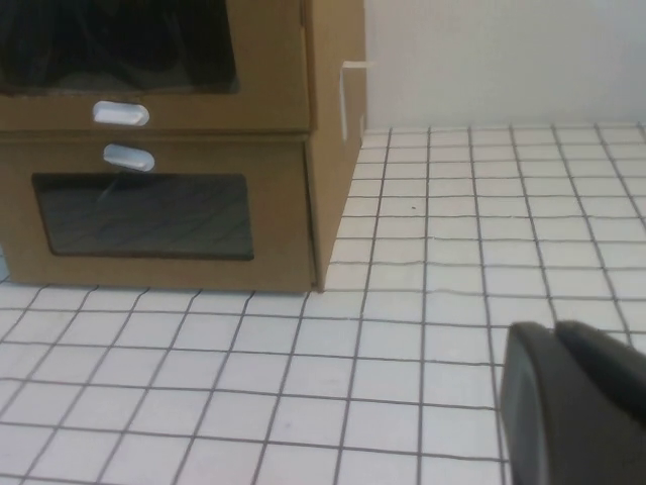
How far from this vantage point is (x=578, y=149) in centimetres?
65.4

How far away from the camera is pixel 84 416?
410 millimetres

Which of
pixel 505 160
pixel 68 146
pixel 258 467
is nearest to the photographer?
pixel 258 467

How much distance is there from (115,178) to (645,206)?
1.500 feet

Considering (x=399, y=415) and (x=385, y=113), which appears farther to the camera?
(x=385, y=113)

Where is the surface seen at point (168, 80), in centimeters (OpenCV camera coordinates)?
(-9.7, -11.2, 40.4)

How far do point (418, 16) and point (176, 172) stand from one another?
366 millimetres

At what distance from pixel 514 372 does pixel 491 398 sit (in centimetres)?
30.1

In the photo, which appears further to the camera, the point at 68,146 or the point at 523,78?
the point at 523,78

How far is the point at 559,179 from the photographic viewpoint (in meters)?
0.607

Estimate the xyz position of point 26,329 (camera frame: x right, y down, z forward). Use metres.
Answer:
(-0.230, 0.064, 0.491)

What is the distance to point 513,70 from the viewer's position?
685 millimetres

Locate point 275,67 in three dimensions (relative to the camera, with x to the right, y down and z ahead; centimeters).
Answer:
(-2.5, -11.5, 38.5)

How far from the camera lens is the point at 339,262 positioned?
1.728 ft

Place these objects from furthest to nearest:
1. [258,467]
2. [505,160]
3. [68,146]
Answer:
[505,160] > [68,146] > [258,467]

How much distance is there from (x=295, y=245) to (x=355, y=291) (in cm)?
6.7

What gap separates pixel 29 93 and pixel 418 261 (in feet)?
1.056

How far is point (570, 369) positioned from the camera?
3.68 inches

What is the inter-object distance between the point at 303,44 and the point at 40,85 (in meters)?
0.186

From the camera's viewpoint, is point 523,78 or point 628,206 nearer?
point 628,206

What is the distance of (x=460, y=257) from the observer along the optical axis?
1.700 ft

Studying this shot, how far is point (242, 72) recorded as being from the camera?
0.390 metres

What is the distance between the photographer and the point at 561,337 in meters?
0.105
